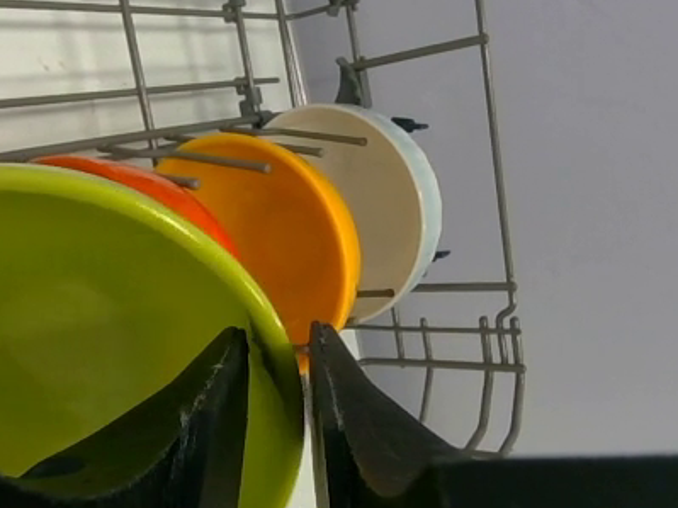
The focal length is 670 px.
Which one is deeper in the image, the point at 631,24 or the point at 174,474?
=> the point at 631,24
depth from camera for the point at 58,39
Roughly is fine.
=> 13 inches
How far away does the point at 209,357 sit from the point where this was shot? Roughly is fine.
=> 5 inches
Distance of the point at 296,408 from camera < 4.1 inches? (Y/N)
=> N
I want to know how far the point at 58,39 is from the point at 31,364. Roughly is fine.
=> 8 inches
I need the actual distance from the point at 174,474 to the point at 296,408, not the on-screen one. Roughly is fine.
=> 3 inches
